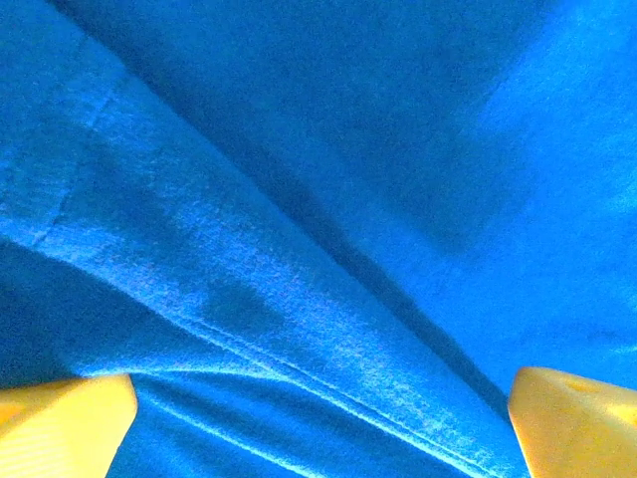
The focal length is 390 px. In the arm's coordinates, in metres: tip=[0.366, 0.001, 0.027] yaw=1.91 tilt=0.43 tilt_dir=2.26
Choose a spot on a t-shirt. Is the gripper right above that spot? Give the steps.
T-shirt: pixel (299, 248)
Spot straight below the gripper: (310, 378)
Error right in the picture ≈ 0.000 m
Error up in the picture ≈ 0.032 m
Picture right, in the arm's axes = (cos(yaw), sin(yaw)) = (cos(1.91), sin(1.91)) = (-0.333, 0.943)
Picture up, in the arm's axes = (-sin(yaw), cos(yaw)) = (-0.943, -0.333)
Move = error right × picture right + error up × picture up = 0.000 × (-0.333, 0.943) + 0.032 × (-0.943, -0.333) = (-0.030, -0.011) m
Target = tip + move = (0.366, 0.001) + (-0.030, -0.011) = (0.336, -0.010) m
Length of the move = √((-0.030)² + (-0.011)²) = 0.032 m
Lined up (within 0.02 m)? 0.032 ≥ 0.02, so no
